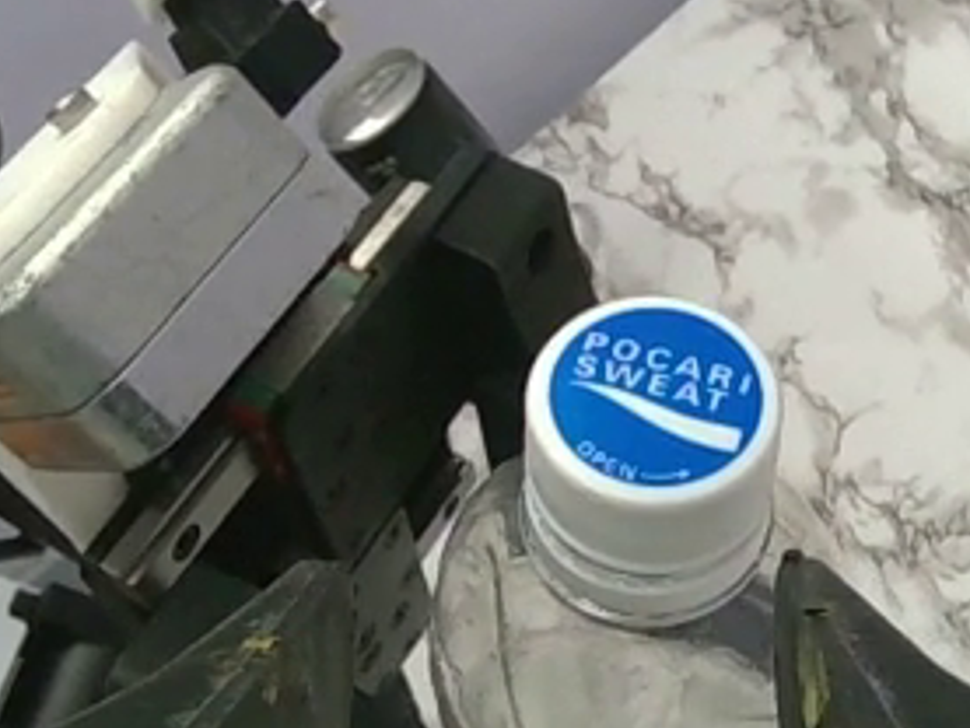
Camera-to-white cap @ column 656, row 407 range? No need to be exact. About 15 cm.
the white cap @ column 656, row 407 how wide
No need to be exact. Somewhere near 3 cm.
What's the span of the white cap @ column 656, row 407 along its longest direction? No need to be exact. 4 cm end to end.
